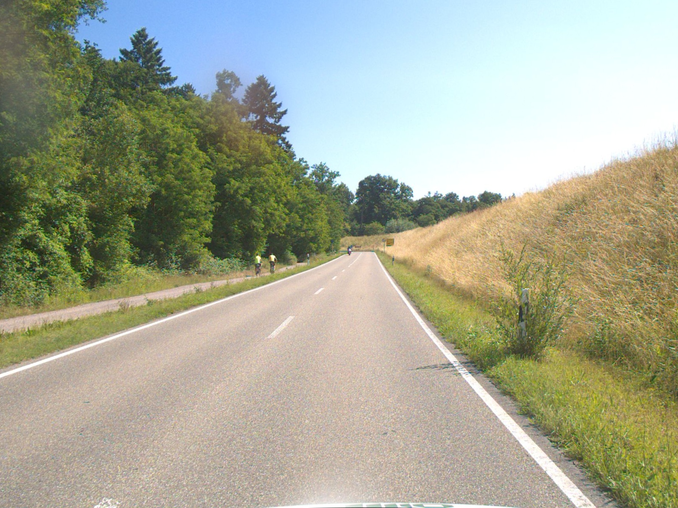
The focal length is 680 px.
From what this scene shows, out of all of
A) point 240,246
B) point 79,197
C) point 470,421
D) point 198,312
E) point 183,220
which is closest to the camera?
point 470,421

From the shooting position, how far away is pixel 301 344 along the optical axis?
11256mm

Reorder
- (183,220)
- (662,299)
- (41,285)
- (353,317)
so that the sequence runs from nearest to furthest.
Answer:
(662,299), (353,317), (41,285), (183,220)

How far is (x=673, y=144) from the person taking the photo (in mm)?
21439

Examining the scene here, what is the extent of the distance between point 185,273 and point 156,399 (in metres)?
37.0

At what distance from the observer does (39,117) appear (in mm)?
18263

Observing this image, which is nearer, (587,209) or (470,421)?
(470,421)

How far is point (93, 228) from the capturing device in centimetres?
2977

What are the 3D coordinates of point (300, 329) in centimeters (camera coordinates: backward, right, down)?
(-1354, -76, 141)

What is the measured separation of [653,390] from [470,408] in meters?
2.17

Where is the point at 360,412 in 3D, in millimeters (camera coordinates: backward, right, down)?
(-6616, 211, 1467)

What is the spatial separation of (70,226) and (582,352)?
2189 centimetres

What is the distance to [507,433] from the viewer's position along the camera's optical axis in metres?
5.89

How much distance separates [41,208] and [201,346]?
15.1 m

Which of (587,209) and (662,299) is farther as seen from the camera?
(587,209)

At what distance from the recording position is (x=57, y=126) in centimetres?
2014

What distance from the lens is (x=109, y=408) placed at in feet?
22.2

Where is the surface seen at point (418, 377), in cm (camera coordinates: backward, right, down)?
(-835, 97, 144)

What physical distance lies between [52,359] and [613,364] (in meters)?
7.63

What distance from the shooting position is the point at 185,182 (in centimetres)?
4287

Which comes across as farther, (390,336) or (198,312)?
(198,312)

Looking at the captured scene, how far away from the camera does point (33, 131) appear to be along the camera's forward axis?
18556mm

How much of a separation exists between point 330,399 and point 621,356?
455 cm
